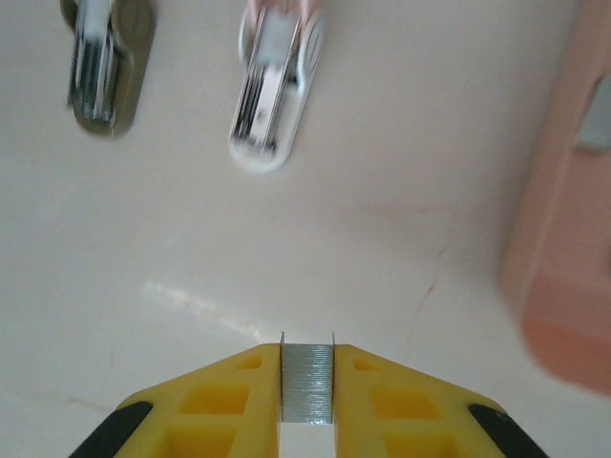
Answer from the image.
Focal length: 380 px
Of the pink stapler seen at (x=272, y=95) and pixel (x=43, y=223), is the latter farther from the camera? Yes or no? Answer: Yes
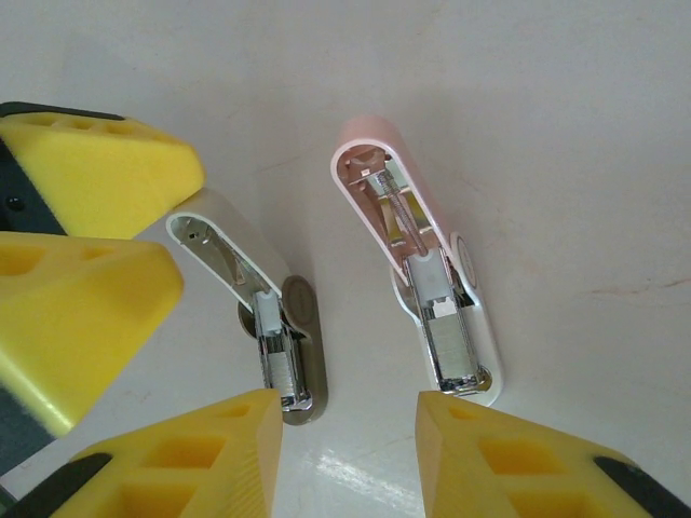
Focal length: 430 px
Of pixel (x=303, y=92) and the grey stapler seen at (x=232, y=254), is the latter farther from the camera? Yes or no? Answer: No
